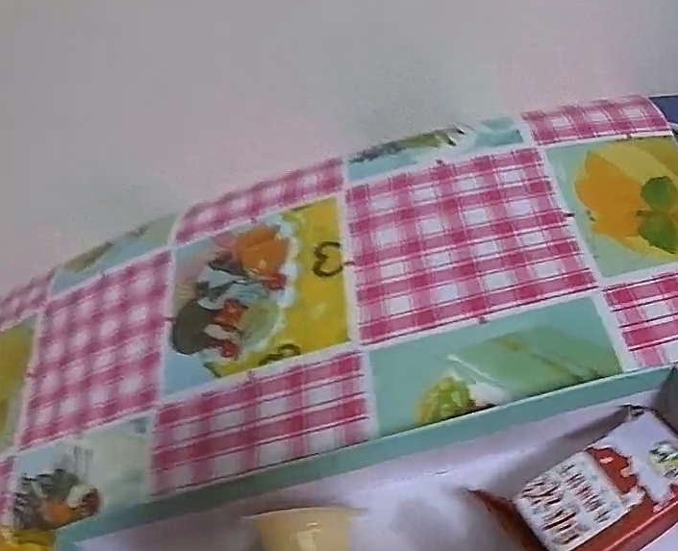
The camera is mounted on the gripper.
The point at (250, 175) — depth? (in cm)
42.5
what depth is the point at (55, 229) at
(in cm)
44.5
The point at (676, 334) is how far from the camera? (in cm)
24.1
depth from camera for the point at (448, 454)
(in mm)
227
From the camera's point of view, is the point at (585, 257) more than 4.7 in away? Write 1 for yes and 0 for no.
1
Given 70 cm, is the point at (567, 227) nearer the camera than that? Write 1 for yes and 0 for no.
1
